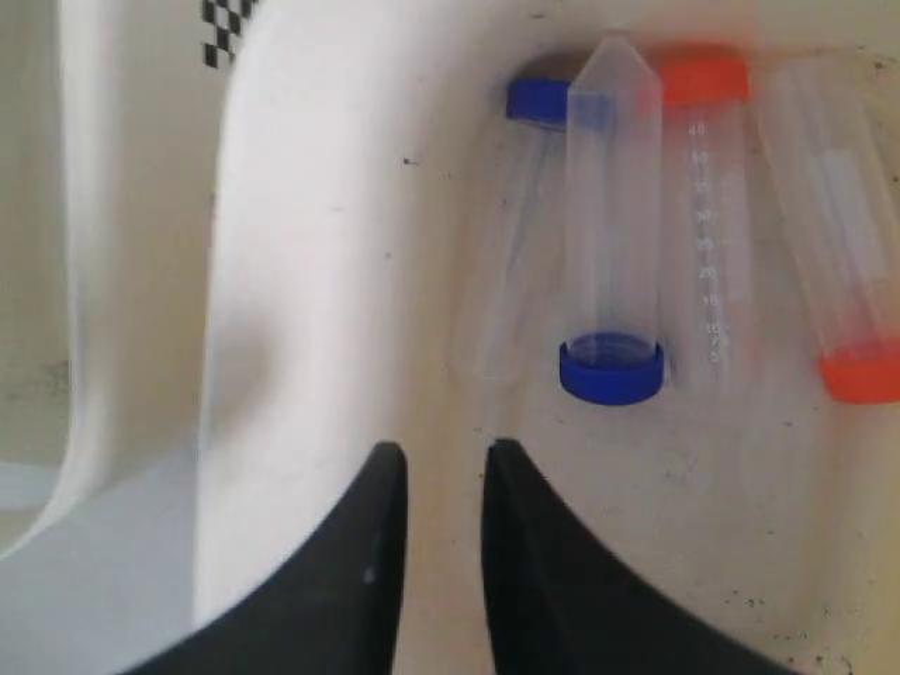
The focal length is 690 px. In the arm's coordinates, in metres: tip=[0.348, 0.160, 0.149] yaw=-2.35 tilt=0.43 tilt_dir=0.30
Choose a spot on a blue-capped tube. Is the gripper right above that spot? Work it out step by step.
Blue-capped tube: pixel (612, 269)
Going straight down, the gripper lands at: (576, 355)
Gap right in the image ≈ 0.007 m
Gap up in the image ≈ 0.027 m
Image right, in the arm's axes = (cos(yaw), sin(yaw)) = (cos(-2.35), sin(-2.35)) = (-0.703, -0.711)
Image up, in the arm's axes = (-sin(yaw), cos(yaw)) = (0.711, -0.703)
Move = gap right × image right + gap up × image up = 0.007 × (-0.703, -0.711) + 0.027 × (0.711, -0.703) = (0.014, -0.024) m
New position = tip + move = (0.348, 0.160) + (0.014, -0.024) = (0.362, 0.136) m
Length of the move = √(0.014² + (-0.024)²) = 0.028 m
Lined up (within 0.02 m)? 0.028 ≥ 0.02, so no
